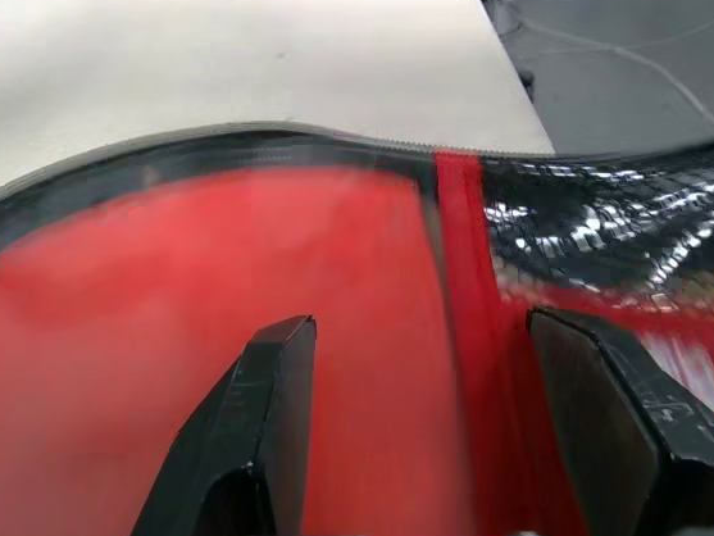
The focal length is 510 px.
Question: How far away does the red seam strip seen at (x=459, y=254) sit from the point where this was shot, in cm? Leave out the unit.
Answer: 11.9

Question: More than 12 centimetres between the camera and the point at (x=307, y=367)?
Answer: No.

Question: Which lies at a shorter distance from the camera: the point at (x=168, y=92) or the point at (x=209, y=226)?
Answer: point at (x=209, y=226)

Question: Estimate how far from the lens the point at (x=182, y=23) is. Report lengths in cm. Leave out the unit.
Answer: 24.6

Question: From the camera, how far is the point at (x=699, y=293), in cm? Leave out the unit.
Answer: 11.0

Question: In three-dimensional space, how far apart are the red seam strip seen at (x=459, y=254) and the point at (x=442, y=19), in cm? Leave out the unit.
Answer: 15.0

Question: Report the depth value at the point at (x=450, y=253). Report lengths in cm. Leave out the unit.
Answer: 12.0

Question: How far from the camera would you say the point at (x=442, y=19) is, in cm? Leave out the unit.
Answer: 22.3

